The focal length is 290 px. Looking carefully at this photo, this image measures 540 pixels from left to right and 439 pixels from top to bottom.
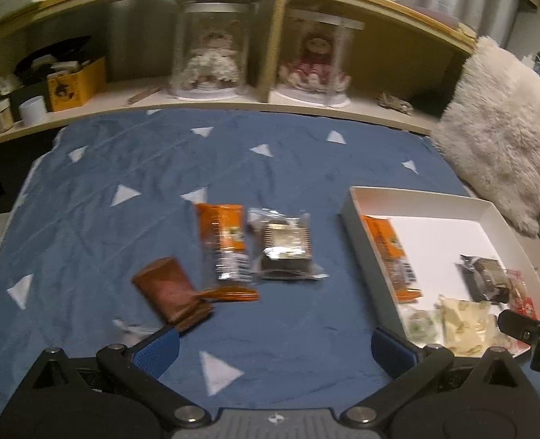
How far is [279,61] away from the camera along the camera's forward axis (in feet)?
1.986

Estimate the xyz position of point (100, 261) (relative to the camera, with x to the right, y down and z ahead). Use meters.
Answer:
(-0.190, 0.041, 0.282)

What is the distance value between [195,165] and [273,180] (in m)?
0.116

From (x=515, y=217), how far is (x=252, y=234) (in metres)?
0.598

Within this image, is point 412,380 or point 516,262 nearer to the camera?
point 412,380

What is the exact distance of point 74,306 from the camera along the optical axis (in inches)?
9.40

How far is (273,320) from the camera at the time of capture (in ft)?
0.920

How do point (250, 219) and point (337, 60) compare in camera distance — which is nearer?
point (250, 219)

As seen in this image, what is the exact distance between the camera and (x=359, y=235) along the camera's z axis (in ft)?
1.133

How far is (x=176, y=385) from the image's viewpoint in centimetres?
21.3

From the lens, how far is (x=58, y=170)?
0.369 metres

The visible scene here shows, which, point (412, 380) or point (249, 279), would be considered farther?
point (249, 279)

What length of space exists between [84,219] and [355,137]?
19.50 inches

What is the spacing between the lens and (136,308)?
25.7cm

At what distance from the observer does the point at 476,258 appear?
34.7cm

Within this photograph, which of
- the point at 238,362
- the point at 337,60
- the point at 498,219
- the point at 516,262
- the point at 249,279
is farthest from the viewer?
the point at 337,60

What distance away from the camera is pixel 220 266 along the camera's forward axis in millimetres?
282

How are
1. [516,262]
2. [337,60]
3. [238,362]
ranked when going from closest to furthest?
[238,362]
[516,262]
[337,60]

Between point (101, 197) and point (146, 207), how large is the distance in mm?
71

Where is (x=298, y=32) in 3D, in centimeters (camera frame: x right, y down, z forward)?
(6.3, -43.4, 56.8)

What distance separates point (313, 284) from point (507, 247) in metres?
0.382

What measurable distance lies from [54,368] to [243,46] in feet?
2.050

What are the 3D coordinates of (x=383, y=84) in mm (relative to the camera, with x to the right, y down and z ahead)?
(357, -446, 811)
